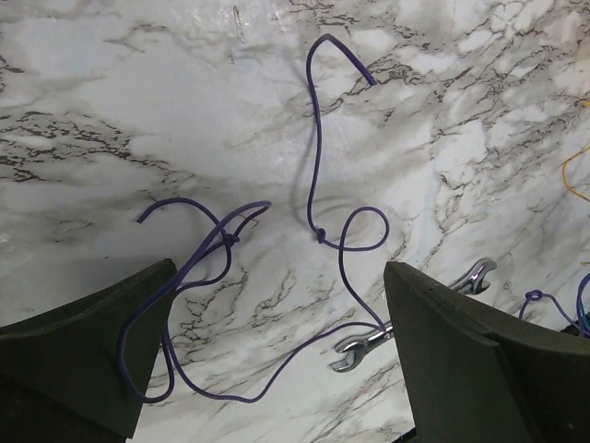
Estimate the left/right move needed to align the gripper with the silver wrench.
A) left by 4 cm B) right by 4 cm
B

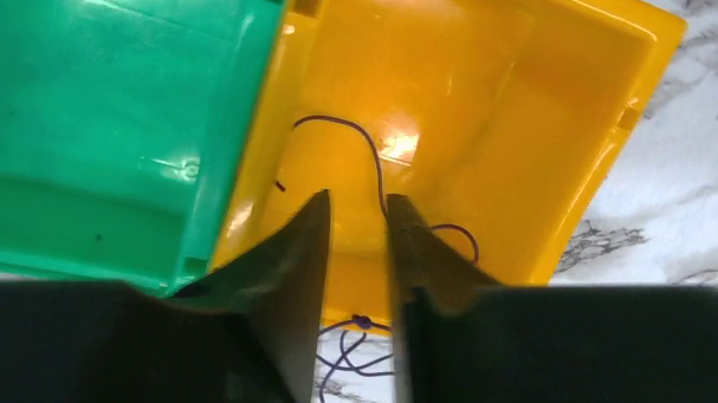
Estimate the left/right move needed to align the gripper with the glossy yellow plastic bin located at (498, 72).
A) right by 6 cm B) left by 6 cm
A

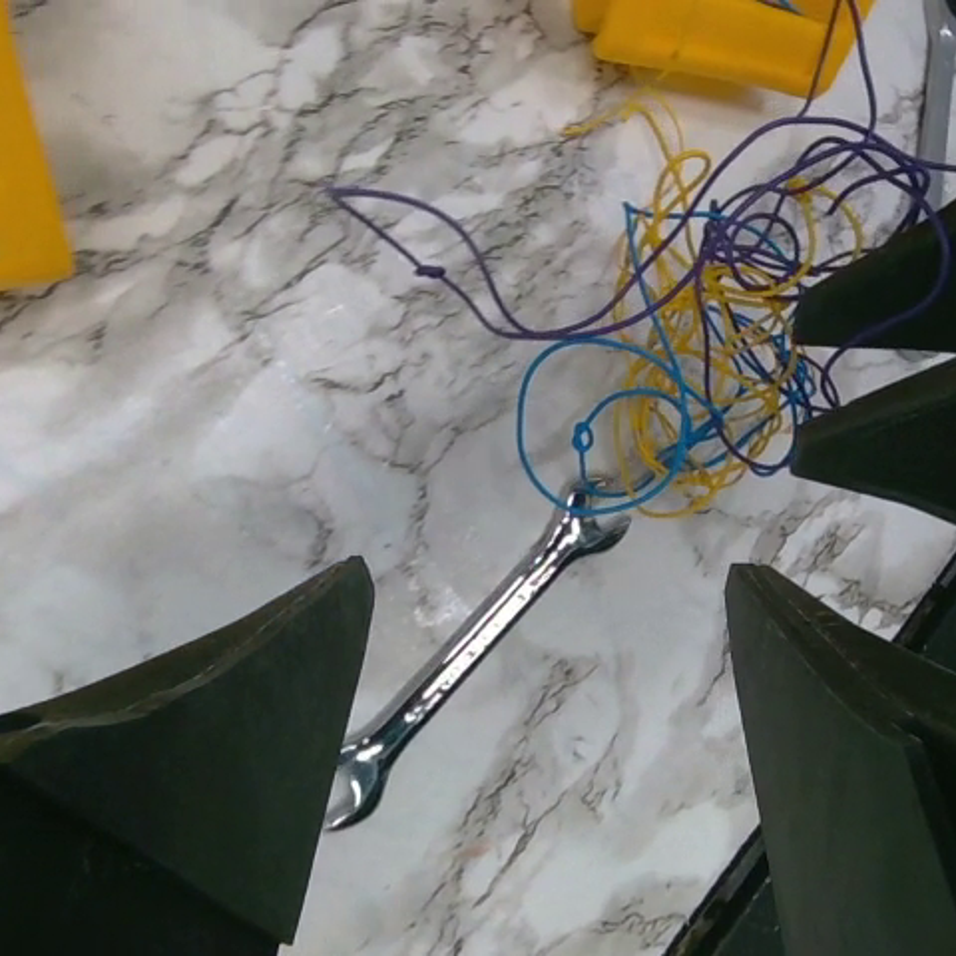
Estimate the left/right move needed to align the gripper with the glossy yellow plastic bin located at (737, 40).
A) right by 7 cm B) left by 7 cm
A

